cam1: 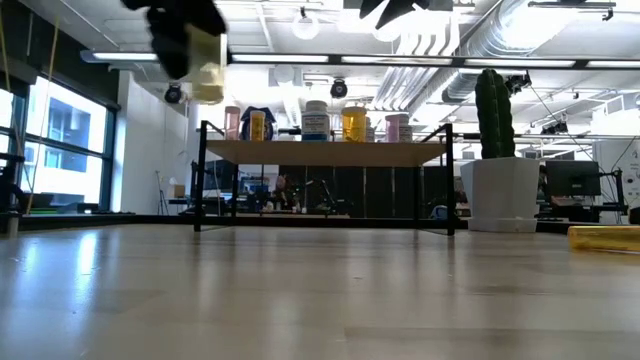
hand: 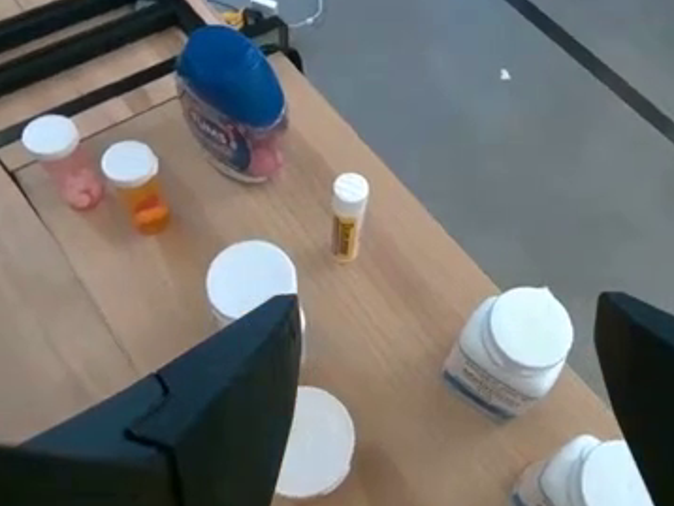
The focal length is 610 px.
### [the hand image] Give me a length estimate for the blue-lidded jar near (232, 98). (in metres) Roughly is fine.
0.10

